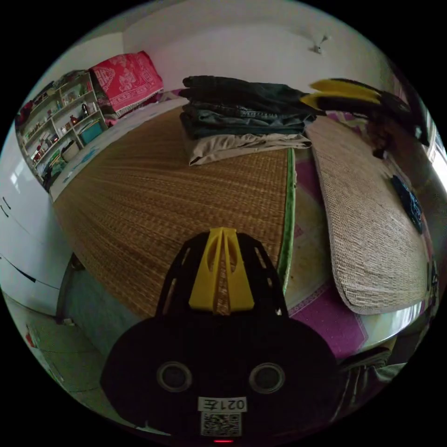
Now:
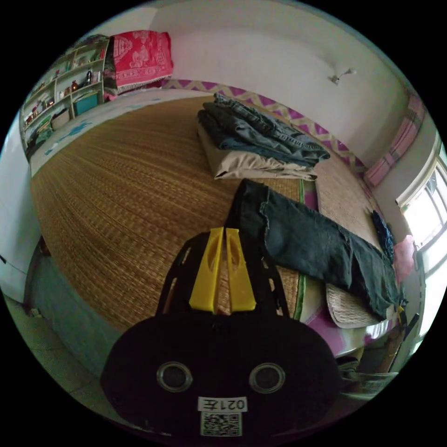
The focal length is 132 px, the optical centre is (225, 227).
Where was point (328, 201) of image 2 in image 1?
[330, 166]
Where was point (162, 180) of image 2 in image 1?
[150, 178]
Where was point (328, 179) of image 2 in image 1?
[331, 146]
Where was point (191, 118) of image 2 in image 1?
[177, 121]
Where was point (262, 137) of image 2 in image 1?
[230, 118]
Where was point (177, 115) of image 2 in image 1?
[168, 123]
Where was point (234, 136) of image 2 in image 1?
[204, 125]
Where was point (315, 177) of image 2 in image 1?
[309, 143]
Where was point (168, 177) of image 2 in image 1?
[154, 174]
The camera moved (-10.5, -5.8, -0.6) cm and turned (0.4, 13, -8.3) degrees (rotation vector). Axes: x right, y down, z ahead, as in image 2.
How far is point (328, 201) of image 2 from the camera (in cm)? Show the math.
Match in image 1: (330, 166)
Lens distortion: too large to triangulate
Depth ≈ 42.6 cm
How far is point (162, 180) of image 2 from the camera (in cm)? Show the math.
Match in image 1: (150, 178)
Lens distortion: too large to triangulate
Depth ≈ 26.1 cm
